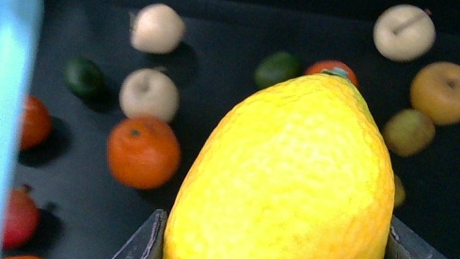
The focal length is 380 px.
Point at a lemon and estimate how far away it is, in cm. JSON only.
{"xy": [278, 210], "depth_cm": 7.7}
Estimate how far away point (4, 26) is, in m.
0.22
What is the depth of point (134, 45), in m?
0.64
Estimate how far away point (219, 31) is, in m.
0.68
